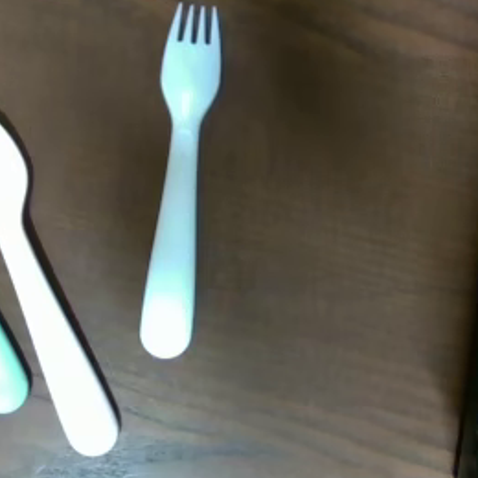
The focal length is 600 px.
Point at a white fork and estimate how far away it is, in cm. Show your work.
Location: (192, 61)
Edge pixels: (160, 357), (197, 12)
Apparent size = sqrt((197 - 160)**2 + (357 - 12)**2) = 347 px
True size ~ 15.8 cm
Depth = focal length * true size / apparent size = 600 * 15.8 / 347 = 27.3 cm
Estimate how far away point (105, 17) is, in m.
0.275
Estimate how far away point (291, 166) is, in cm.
26.9
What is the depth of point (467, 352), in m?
0.263
